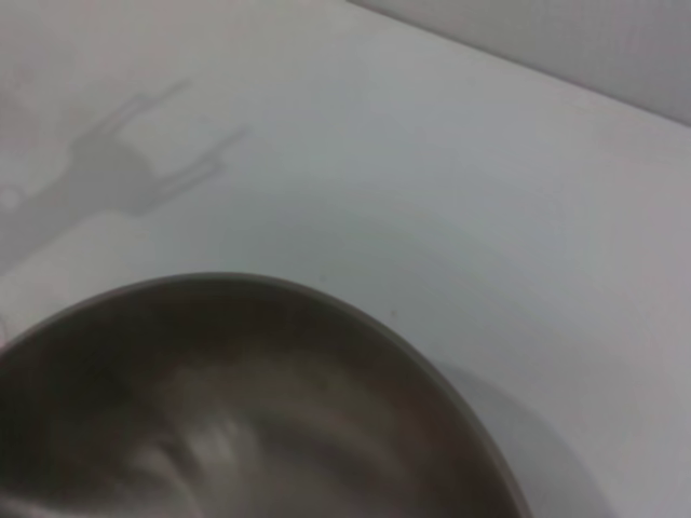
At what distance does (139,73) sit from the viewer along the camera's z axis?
48.1 centimetres

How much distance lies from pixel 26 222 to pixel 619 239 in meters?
0.35

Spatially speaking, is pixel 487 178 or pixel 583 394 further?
pixel 487 178

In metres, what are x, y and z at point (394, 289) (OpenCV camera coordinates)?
(0.022, 0.015, 0.343)

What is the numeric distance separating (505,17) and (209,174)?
0.21 m

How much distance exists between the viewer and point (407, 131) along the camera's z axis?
410mm

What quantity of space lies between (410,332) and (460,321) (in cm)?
2.6

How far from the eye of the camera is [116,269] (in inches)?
14.82

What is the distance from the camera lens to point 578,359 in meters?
0.31

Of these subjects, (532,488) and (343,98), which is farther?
(343,98)

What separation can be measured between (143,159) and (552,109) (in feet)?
0.86

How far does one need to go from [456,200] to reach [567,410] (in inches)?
5.24

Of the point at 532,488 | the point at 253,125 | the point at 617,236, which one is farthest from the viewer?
the point at 253,125

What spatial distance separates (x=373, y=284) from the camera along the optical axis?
13.64 inches

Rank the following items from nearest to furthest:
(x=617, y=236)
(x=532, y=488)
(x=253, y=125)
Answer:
(x=532, y=488) < (x=617, y=236) < (x=253, y=125)

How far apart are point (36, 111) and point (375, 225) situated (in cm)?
27.0

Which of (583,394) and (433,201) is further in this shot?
(433,201)

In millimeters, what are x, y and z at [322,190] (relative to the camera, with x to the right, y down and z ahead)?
(-18, -42, 390)

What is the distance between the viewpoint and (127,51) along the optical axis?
1.639 ft

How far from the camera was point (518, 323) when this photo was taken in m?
0.32

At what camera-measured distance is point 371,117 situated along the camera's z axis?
1.382 ft

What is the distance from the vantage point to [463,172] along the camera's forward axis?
0.39 meters

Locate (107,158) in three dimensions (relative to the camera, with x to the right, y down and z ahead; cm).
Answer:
(-16.1, -6.7, 43.2)
